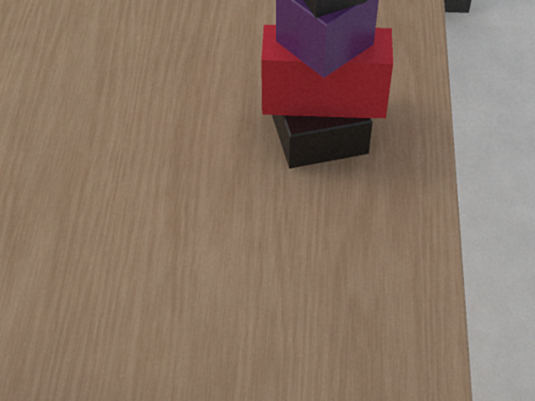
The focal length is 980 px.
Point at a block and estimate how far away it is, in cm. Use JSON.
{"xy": [331, 92], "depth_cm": 62.9}
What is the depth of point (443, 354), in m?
0.579
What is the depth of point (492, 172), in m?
1.636
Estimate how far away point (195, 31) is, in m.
0.748
